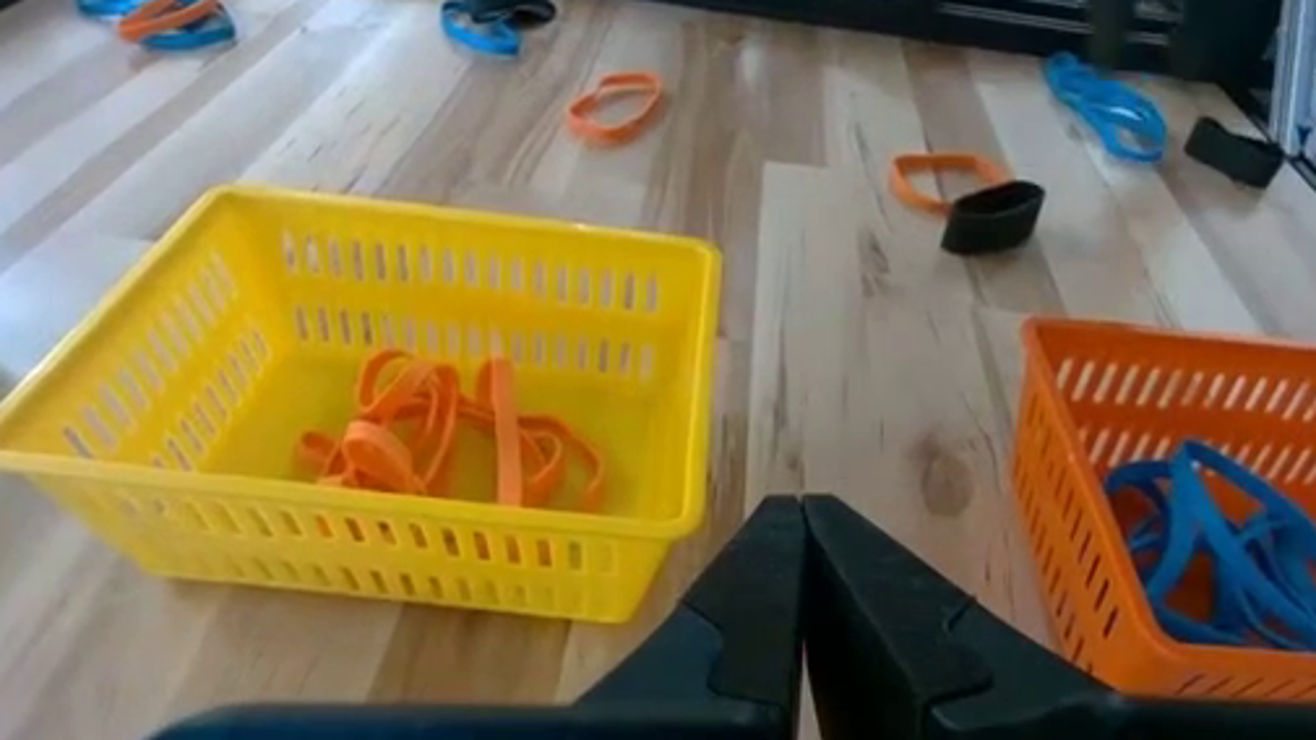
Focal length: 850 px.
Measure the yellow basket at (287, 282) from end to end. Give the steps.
Physical size: about 15.1 cm
Edges: (43, 364), (707, 434)
Size in pixels = sqrt((707 - 43)^2 + (434 - 364)^2) = 668 px
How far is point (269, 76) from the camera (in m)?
0.425
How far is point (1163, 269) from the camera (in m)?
0.388
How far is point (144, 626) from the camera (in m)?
0.206
